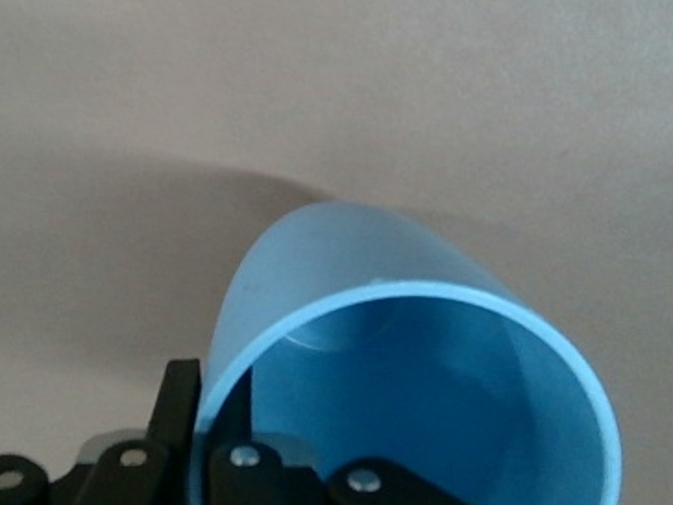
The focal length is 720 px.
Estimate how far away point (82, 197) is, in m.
0.237
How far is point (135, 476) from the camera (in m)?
0.114
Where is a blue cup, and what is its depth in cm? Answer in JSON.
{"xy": [383, 346], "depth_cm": 23.1}
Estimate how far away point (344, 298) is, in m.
0.124
